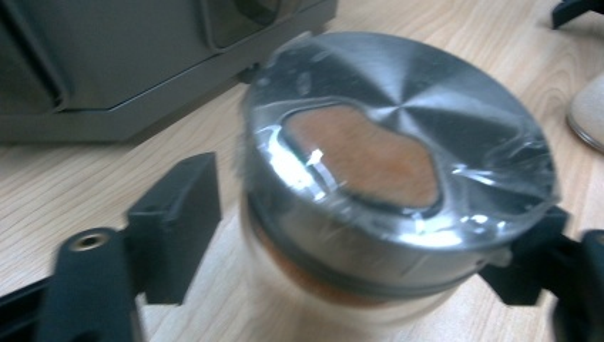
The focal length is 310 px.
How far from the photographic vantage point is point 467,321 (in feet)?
0.52

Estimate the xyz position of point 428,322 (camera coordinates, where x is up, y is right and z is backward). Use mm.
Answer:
(-77, 64, -157)

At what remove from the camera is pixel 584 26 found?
34.3cm

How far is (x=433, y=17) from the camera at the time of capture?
0.32m

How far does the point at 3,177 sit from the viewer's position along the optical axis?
0.608 ft

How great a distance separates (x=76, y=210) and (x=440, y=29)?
345 mm

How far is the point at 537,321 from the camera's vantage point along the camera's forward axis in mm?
162

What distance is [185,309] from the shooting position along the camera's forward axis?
15.0cm

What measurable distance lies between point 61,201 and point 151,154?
57mm

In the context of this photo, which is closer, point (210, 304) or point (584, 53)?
point (210, 304)

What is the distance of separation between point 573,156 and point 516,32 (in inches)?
6.25

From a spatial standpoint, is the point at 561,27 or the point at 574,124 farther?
the point at 561,27

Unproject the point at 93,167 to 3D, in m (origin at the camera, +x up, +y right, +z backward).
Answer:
(0.003, -0.134, -0.197)

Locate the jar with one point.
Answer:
(399,164)

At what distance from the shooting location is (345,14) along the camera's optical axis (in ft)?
1.01

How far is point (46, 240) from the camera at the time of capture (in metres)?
0.17

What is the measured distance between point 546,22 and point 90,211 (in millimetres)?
461

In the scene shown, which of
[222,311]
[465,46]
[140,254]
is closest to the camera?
[140,254]
